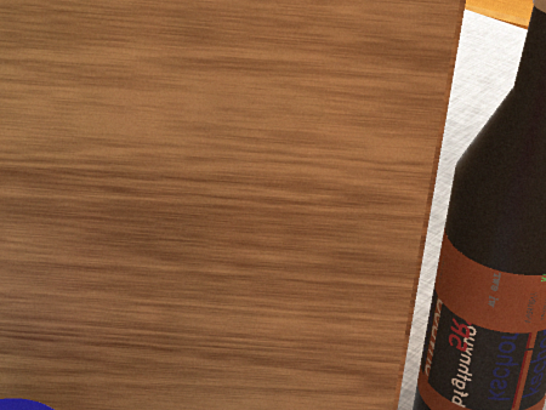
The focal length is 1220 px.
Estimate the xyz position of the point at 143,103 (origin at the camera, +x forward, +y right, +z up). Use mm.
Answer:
(512, -54, 42)

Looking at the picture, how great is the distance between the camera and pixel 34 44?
50.0 cm

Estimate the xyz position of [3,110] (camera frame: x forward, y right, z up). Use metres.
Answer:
(0.516, -0.113, 0.039)

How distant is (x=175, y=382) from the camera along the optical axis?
0.591 metres

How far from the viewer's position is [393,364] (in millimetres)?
582

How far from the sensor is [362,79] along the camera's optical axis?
504mm

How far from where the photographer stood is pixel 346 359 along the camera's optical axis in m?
0.581

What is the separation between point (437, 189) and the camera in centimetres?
100.1

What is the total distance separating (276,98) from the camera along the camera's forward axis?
50.9cm

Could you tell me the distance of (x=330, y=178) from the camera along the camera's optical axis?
529mm

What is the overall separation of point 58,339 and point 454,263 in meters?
0.215

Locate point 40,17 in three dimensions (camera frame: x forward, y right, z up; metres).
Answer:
(0.493, -0.093, 0.075)

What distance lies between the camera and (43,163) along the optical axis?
52.8 cm
